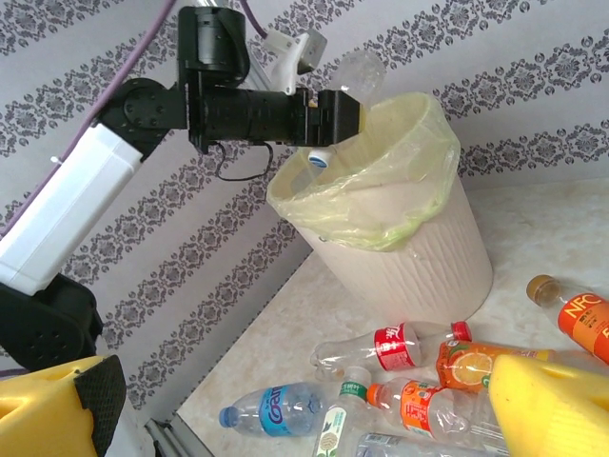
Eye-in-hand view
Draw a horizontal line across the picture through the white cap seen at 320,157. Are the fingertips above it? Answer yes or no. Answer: No.
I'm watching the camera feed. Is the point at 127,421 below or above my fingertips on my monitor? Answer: Below.
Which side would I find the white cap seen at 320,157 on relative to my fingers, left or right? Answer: Right.
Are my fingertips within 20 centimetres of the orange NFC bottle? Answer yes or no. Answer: No.
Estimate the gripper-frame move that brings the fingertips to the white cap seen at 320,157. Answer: 2.0 centimetres right, 4.5 centimetres down, 38.6 centimetres forward.
